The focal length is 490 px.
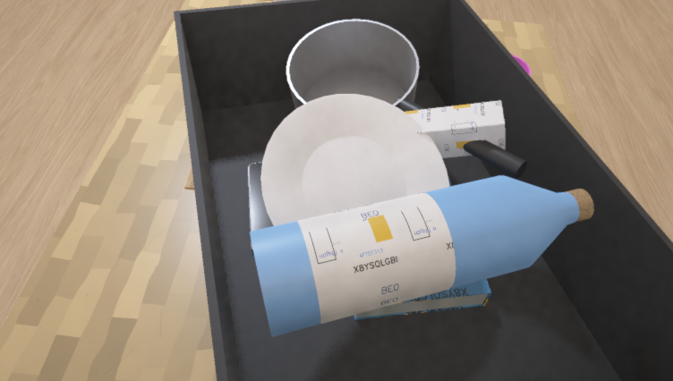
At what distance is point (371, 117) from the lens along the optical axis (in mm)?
531

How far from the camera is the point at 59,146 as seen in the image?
170.6cm

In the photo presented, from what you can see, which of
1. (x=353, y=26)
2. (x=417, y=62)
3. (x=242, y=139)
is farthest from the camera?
(x=242, y=139)

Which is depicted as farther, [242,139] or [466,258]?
[242,139]

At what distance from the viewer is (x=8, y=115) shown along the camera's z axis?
179.5 cm

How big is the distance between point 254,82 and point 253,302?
351 millimetres

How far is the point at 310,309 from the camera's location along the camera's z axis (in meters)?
0.377

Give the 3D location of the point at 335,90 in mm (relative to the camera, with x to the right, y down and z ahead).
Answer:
(-2, -148, 722)

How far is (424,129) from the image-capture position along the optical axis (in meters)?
0.534

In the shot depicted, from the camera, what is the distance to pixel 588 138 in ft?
6.036

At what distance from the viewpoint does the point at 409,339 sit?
53.6 centimetres

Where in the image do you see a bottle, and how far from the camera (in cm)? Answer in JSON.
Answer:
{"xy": [406, 248], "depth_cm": 38.5}

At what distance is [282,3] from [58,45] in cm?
183.6

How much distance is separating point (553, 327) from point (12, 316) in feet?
1.968

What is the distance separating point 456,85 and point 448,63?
0.040 metres

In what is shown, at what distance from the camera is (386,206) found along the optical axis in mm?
411

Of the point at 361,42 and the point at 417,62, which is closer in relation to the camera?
the point at 417,62

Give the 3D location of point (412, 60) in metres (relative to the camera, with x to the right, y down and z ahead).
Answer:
(0.101, -0.173, 0.642)
